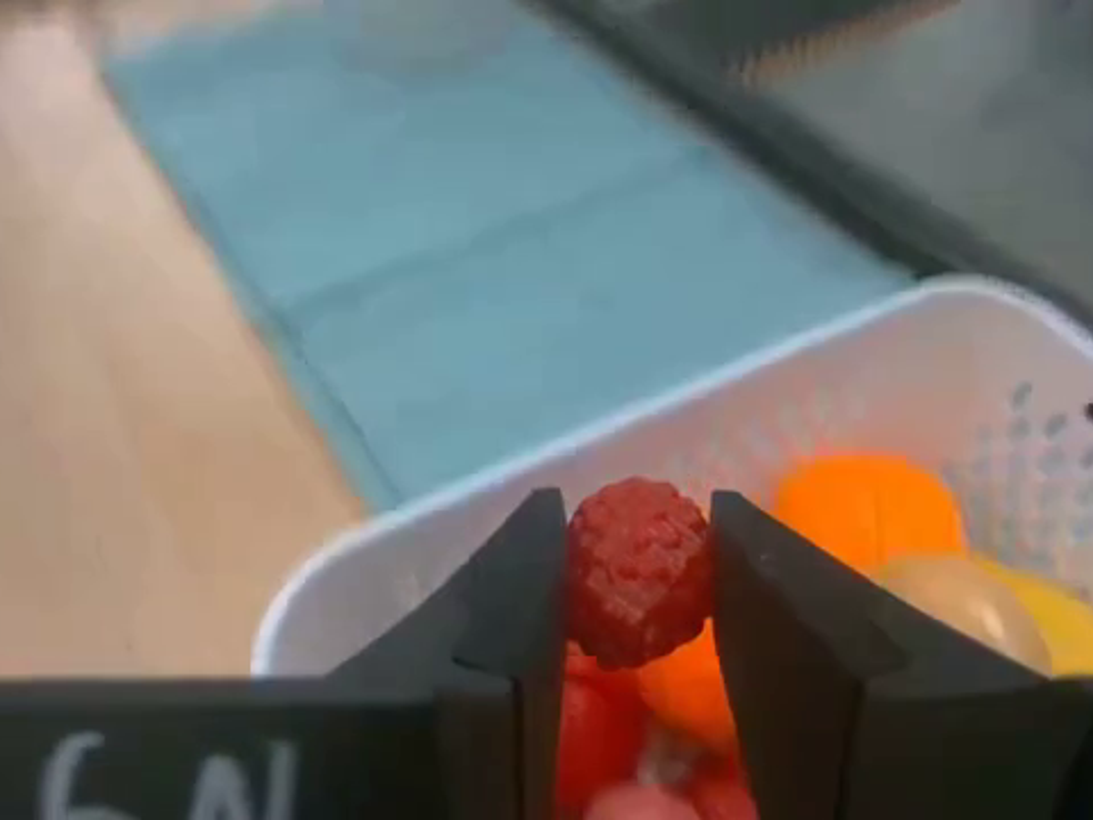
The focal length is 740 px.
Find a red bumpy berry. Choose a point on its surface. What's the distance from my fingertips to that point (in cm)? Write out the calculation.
Where the fingertips would meet: at (647, 532), depth ≈ 10.9 cm
Red bumpy berry: at (640, 566), depth ≈ 9.5 cm
Forward = object depth − fingertip depth = 9.5 − 10.9 = -1.4 cm
Right of the fingertips ≈ -0.2 cm
Down from the fingertips ≈ 0.2 cm
Total distance = √(forward² + right² + down²) = √((-1.4)² + (-0.2)² + 0.2²) = 1.4 cm
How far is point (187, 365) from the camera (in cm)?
27.1
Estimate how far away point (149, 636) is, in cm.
21.1
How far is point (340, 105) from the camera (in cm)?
37.2
